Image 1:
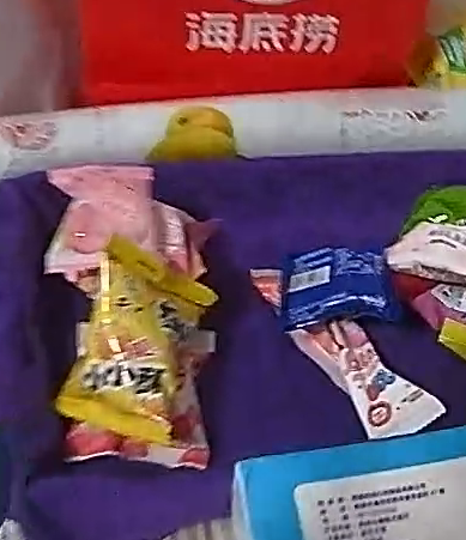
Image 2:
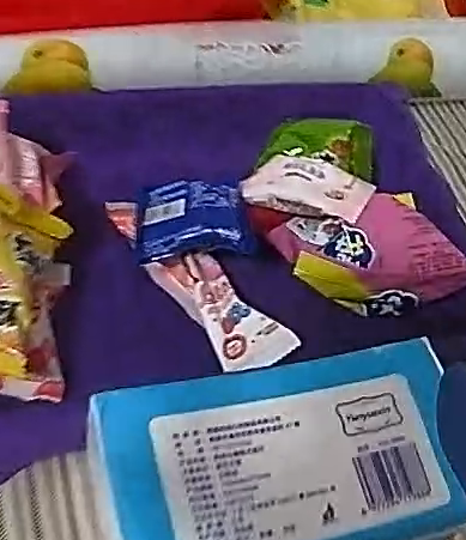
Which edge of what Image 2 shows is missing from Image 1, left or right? Right
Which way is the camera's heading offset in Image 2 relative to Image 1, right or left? Right
